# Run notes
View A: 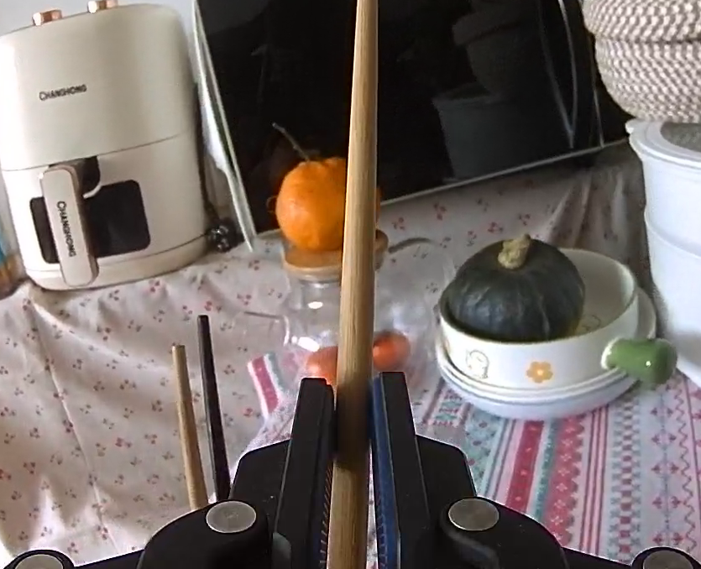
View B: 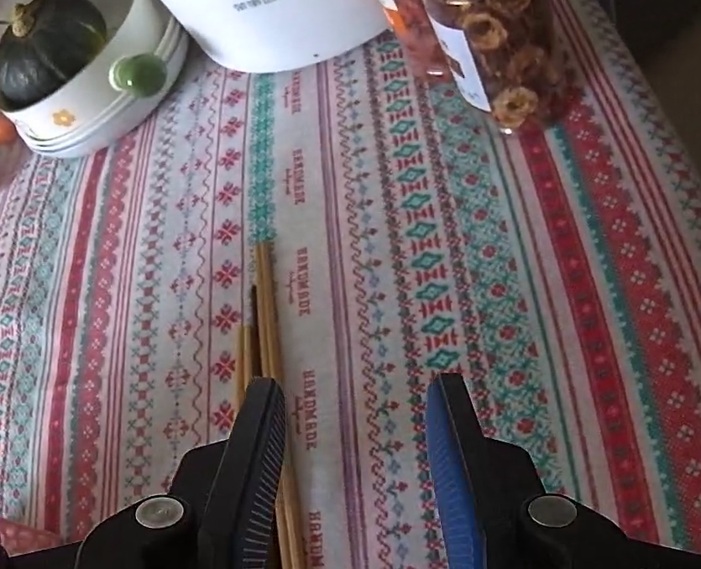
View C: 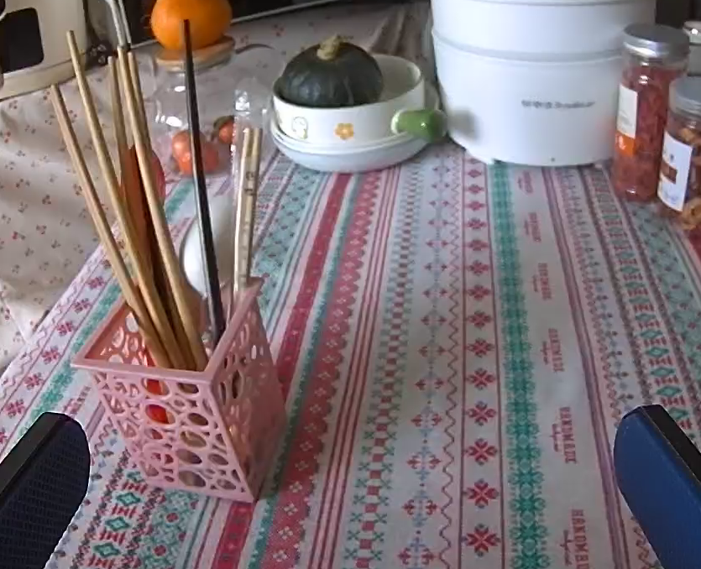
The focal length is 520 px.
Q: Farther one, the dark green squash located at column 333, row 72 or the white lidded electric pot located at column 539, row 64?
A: dark green squash
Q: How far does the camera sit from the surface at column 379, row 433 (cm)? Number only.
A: 35.7
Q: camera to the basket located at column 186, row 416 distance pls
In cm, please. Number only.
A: 28.6
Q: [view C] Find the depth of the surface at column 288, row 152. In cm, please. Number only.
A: 60.8
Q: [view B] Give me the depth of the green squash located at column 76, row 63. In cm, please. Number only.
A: 41.6
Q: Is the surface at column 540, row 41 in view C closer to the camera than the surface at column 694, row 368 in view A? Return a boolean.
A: False
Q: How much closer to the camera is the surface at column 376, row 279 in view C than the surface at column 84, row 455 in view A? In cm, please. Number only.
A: 20.3
